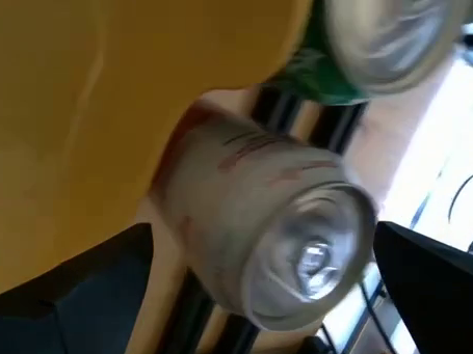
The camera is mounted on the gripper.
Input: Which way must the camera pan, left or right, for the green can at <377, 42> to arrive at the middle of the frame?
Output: right
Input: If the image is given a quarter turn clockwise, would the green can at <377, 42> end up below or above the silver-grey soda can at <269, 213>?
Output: below
